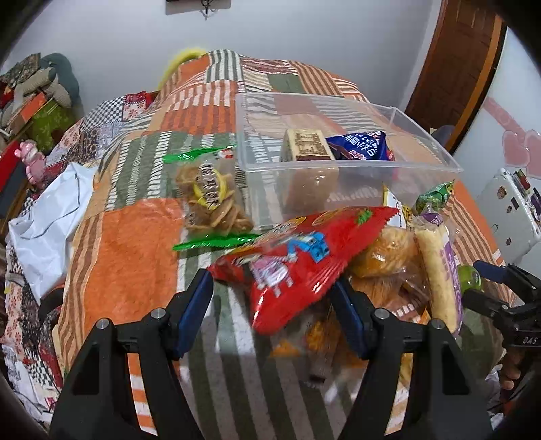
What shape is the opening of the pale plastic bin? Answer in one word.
Rectangular
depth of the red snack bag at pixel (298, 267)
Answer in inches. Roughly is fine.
3 in
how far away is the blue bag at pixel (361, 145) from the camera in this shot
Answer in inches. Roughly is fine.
8 in
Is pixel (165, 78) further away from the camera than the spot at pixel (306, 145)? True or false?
true
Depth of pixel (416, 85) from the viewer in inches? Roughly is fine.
56 in
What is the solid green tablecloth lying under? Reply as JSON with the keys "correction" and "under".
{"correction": "the tablecloth is not solid green; it has orange and grey stripes with white patterns", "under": "a pale plastic bin and several packets"}
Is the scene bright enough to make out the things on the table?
Yes, the scene is bright enough to see the things on the table clearly.
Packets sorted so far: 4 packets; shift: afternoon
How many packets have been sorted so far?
So far, 4 packets have been sorted.
